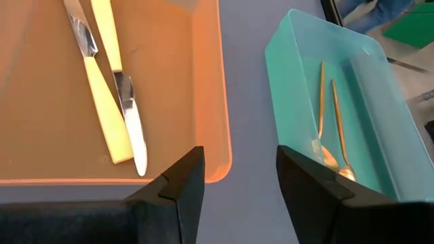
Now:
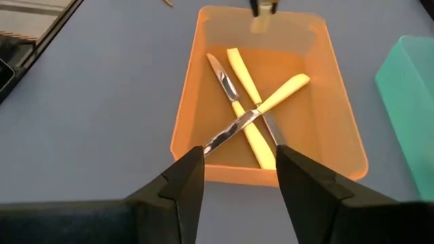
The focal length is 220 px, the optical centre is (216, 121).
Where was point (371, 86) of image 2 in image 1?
[259, 60]
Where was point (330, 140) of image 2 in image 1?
[204, 123]
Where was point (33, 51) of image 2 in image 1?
out of view
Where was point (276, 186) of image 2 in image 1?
[130, 183]
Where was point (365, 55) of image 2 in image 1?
[259, 25]
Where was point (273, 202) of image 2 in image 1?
hidden
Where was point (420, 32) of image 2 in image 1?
[309, 11]
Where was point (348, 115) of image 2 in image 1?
[221, 96]
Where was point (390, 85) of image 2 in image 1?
[275, 61]
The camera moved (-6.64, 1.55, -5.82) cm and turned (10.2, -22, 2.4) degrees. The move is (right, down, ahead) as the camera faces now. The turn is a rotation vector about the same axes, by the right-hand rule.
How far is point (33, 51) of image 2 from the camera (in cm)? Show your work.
Match in image 1: out of view, so can't triangulate
Depth by eye ≈ 35.1 cm
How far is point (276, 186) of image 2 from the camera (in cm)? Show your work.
Match in image 1: (130, 183)
Lens distortion: small
Without the rotation = (130, 183) rotated by (-10.2, 22, -2.4) degrees = (219, 224)
Parallax in x = 219 - 276 = -57 px
Pixels from centre = 219 - 216 = 3 px
Depth = (focal length × move right - pixels from centre × move ahead) / parallax = (220 × (-6.64) - 3 × (-5.82)) / (-57) = (-1460.8 - (-17.46)) / (-57) = -1443.34 / (-57) = 25.3 cm
